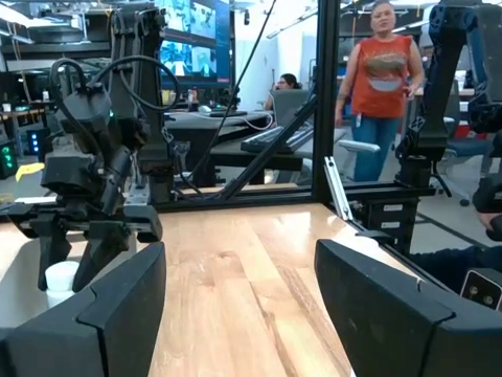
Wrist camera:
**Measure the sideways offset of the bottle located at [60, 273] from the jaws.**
16.5 cm to the left

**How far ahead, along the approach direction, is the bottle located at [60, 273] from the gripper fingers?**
roughly 20.4 cm

